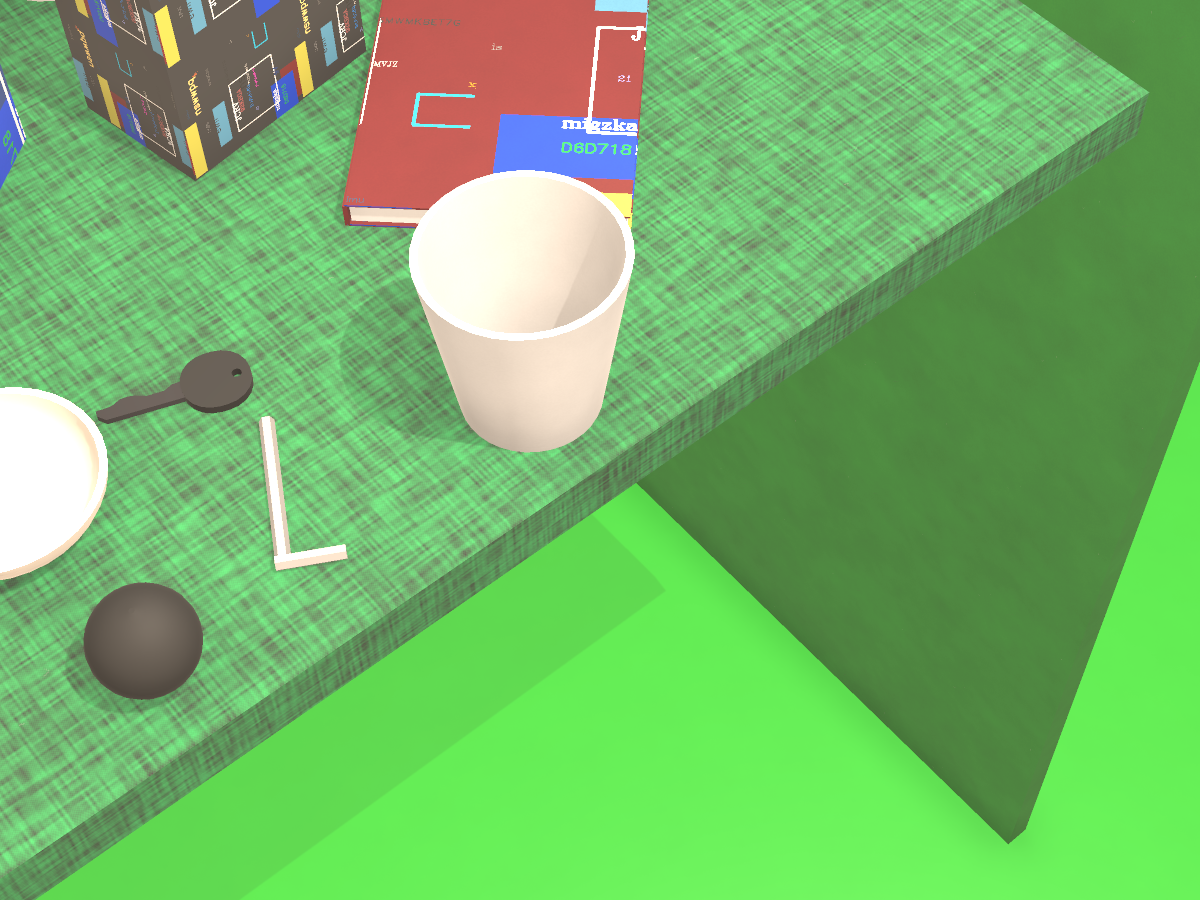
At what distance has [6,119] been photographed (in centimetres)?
82.4

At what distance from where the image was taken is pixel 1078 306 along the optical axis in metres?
1.14

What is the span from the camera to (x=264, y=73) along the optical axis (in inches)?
32.54

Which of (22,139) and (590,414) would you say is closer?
(590,414)

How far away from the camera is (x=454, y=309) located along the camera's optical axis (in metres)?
0.74

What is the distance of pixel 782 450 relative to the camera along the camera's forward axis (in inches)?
60.78

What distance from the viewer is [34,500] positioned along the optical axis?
2.401ft

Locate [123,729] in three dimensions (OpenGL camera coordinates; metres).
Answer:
(-0.163, -0.096, -0.681)

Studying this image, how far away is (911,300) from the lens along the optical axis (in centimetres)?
128.0

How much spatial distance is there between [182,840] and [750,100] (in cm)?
98.1

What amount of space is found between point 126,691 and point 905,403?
2.591 feet

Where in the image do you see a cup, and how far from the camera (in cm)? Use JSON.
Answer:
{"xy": [524, 283], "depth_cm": 75.4}

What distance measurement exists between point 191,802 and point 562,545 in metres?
0.39

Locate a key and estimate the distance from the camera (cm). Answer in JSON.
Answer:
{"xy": [194, 388], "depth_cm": 76.2}

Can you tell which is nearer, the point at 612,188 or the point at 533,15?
the point at 612,188

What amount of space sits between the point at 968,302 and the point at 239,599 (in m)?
0.65

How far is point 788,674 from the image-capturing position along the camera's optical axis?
5.571 ft

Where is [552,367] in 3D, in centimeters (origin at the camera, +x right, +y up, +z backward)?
(-1.7, 2.9, -69.3)
